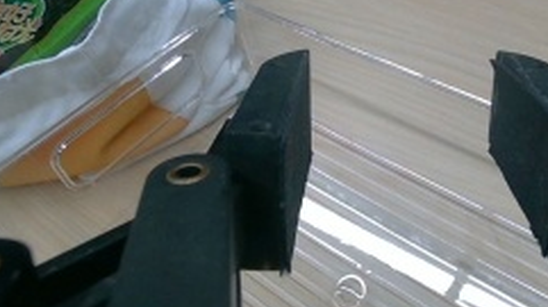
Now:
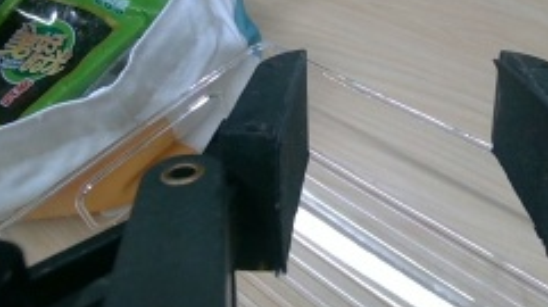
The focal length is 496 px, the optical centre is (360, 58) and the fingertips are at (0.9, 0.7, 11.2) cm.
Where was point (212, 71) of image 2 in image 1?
[184, 30]
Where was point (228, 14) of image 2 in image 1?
out of view
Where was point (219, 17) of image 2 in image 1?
out of view
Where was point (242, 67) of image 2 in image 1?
[216, 29]
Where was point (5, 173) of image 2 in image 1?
out of view
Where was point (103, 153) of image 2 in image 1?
[76, 112]
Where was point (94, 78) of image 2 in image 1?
[65, 43]
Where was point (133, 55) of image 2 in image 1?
[101, 15]
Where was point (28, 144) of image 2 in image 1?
out of view
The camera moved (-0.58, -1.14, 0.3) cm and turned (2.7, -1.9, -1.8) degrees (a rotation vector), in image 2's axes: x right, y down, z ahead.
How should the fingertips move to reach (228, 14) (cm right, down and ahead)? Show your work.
Match in image 1: out of view, so can't triangulate
Estimated depth ≈ 30.6 cm
Right of the camera = (x − centre x) × depth / focal length = (228 − 360) × 30.6 / 496 = -8.1 cm
Down from the camera = (y − centre y) × depth / focal length = (14 − 58) × 30.6 / 496 = -2.7 cm
From the fingertips = (right, down, depth) − fingertips = (-8.1, -2.7, 30.6) − (0.9, 0.7, 11.2) = (-9.0, -3.4, 19.4) cm
If I closed now, would that point be between the fingertips? no
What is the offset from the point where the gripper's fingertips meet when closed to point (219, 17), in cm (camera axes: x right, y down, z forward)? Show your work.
Match in image 1: out of view, so can't triangulate
Estimated depth ≈ 29.1 cm
Right of the camera = (x − centre x) × depth / focal length = (219 − 360) × 29.1 / 496 = -8.3 cm
Down from the camera = (y − centre y) × depth / focal length = (17 − 58) × 29.1 / 496 = -2.4 cm
From the fingertips = (right, down, depth) − fingertips = (-8.3, -2.4, 29.1) − (0.9, 0.7, 11.2) = (-9.2, -3.1, 17.9) cm
If I closed now, would that point be between the fingertips? no
